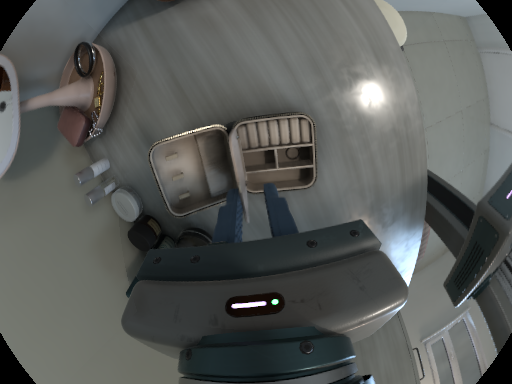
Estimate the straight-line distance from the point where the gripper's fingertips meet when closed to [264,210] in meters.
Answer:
0.121

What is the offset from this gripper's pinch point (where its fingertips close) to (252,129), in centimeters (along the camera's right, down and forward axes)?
(-0.1, -7.7, 3.6)

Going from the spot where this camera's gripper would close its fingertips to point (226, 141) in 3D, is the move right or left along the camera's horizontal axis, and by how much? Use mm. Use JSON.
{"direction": "left", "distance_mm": 33}

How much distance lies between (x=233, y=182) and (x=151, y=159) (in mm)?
113

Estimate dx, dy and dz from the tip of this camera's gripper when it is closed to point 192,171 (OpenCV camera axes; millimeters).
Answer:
(-77, -29, 49)

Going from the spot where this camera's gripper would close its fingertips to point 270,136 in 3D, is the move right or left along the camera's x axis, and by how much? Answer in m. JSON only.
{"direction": "right", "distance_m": 0.021}

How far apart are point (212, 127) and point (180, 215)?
0.378 feet

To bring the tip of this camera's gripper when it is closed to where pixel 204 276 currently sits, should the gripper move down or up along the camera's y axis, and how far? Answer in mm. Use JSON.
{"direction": "down", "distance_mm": 30}

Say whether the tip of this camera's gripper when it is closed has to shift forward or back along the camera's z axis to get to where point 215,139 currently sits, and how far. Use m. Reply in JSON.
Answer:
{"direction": "forward", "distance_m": 0.042}

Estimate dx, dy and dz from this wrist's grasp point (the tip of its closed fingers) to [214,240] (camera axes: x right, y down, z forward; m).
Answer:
(-0.021, 0.025, -0.065)

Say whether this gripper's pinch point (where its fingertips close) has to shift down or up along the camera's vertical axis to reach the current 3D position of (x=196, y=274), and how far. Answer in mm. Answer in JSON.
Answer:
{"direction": "down", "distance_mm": 30}

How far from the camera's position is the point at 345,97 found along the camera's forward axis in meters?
0.188

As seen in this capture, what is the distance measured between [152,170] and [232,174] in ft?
0.339

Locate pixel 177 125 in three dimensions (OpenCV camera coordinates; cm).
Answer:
(-11.3, -9.6, 22.4)

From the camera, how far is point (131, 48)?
0.160m

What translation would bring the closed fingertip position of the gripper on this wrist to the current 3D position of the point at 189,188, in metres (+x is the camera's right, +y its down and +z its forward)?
(-0.084, -0.007, 0.055)

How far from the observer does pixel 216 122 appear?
0.220m

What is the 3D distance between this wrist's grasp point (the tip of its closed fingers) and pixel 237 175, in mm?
32

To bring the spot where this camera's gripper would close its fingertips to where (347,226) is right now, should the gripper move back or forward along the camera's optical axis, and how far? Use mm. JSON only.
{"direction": "back", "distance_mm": 91}

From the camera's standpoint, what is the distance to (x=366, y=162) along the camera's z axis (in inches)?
8.95
